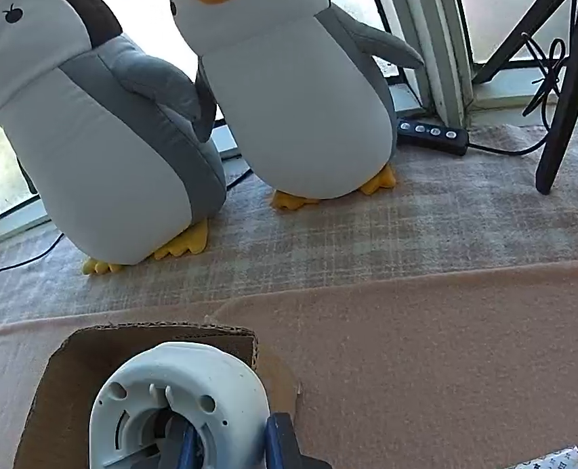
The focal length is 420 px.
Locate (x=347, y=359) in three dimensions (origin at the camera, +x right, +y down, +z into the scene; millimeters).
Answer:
(36, 74, 243)

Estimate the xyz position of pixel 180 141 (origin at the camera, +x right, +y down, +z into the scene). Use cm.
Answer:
(-8.4, -7.7, 32.4)

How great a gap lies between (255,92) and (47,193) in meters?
0.205

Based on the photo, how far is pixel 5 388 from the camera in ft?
1.121

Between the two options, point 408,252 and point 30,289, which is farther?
point 30,289

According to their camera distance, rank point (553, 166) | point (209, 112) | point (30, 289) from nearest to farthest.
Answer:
point (553, 166) < point (209, 112) < point (30, 289)

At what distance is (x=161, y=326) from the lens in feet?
0.741

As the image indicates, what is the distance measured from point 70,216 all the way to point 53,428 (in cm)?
18.7

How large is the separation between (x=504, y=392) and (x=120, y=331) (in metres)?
0.231

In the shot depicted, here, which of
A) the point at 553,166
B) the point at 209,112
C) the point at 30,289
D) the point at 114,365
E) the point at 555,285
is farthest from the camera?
the point at 30,289

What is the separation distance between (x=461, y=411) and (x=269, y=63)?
233 mm

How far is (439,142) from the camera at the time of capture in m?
0.326

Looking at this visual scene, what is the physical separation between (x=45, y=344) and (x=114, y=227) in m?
0.148

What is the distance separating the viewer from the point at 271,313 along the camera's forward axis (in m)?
0.284

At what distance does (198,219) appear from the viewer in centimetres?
35.8

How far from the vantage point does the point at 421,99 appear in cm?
34.7

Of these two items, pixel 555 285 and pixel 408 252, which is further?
pixel 408 252

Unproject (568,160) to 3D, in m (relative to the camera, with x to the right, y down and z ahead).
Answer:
(0.224, -0.071, 0.280)

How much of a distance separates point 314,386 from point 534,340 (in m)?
0.136

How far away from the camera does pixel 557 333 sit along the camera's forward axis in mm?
204

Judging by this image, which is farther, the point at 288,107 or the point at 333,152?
the point at 333,152

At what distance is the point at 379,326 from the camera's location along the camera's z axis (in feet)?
0.819

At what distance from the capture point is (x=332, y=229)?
0.317 metres
